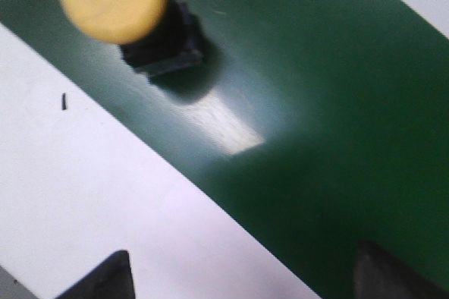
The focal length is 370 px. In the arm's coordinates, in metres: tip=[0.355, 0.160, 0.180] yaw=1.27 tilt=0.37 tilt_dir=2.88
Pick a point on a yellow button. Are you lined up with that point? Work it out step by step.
Yellow button: at (118, 22)
Where the gripper would land: (251, 231)
Error right in the picture ≈ -0.043 m
Error up in the picture ≈ 0.084 m
Picture right, in the arm's axes = (cos(yaw), sin(yaw)) = (cos(1.27), sin(1.27)) = (0.296, 0.955)
Picture up, in the arm's axes = (-sin(yaw), cos(yaw)) = (-0.955, 0.296)
Move = error right · picture right + error up · picture up = -0.043 · (0.296, 0.955) + 0.084 · (-0.955, 0.296) = (-0.093, -0.016) m
Target = tip + move = (0.355, 0.160) + (-0.093, -0.016) = (0.262, 0.144) m
Length of the move = √((-0.093)² + (-0.016)²) = 0.094 m
Lined up (within 0.02 m)? 0.094 ≥ 0.02, so no
